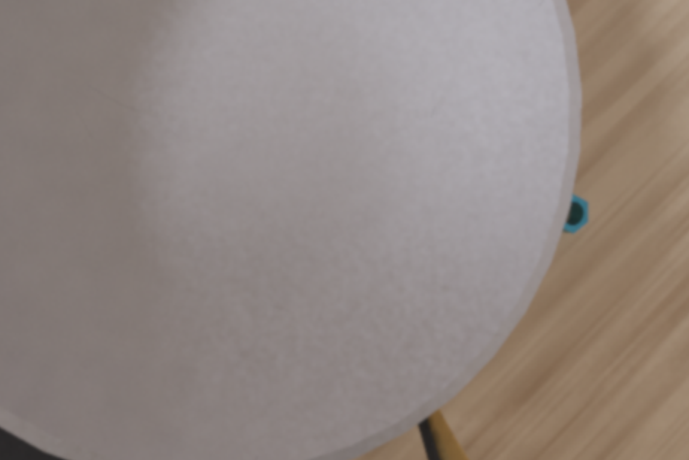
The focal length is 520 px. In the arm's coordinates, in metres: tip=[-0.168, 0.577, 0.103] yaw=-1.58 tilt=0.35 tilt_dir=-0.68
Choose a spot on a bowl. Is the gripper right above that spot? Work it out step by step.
Bowl: at (218, 136)
Going straight down, the gripper lands at: (297, 390)
Offset right in the picture ≈ -0.021 m
Offset up in the picture ≈ 0.065 m
Picture right, in the arm's axes = (cos(yaw), sin(yaw)) = (cos(-1.58), sin(-1.58)) = (-0.009, -1.000)
Picture up, in the arm's axes = (-sin(yaw), cos(yaw)) = (1.000, -0.009)
Move = offset right × picture right + offset up × picture up = -0.021 × (-0.009, -1.000) + 0.065 × (1.000, -0.009) = (0.065, 0.020) m
Target = tip + move = (-0.168, 0.577) + (0.065, 0.020) = (-0.103, 0.597) m
Distance to move = √(0.065² + 0.020²) = 0.068 m
Lined up (within 0.02 m)? 0.068 ≥ 0.02, so no
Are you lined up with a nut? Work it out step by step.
Nut: at (576, 215)
Going straight down, the gripper lands at: (297, 390)
Offset right in the picture ≈ 0.080 m
Offset up in the picture ≈ 0.047 m
Picture right, in the arm's axes = (cos(yaw), sin(yaw)) = (cos(-1.58), sin(-1.58)) = (-0.009, -1.000)
Picture up, in the arm's axes = (-sin(yaw), cos(yaw)) = (1.000, -0.009)
Move = offset right × picture right + offset up × picture up = 0.080 × (-0.009, -1.000) + 0.047 × (1.000, -0.009) = (0.046, -0.080) m
Target = tip + move = (-0.168, 0.577) + (0.046, -0.080) = (-0.122, 0.497) m
Distance to move = √(0.046² + (-0.080)²) = 0.092 m
Lined up (within 0.02 m)? 0.092 ≥ 0.02, so no
